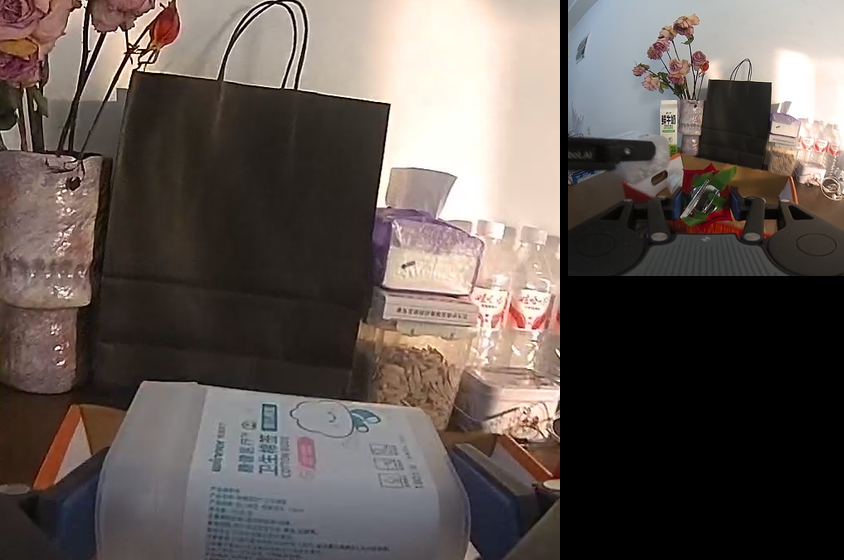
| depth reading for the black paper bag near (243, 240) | 58.2 centimeters |
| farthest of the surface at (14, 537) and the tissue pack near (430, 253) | The tissue pack near (430, 253) |
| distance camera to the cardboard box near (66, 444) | 35.6 centimeters |
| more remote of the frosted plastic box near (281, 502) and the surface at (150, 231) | The surface at (150, 231) |
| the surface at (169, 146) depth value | 56.6 centimeters |
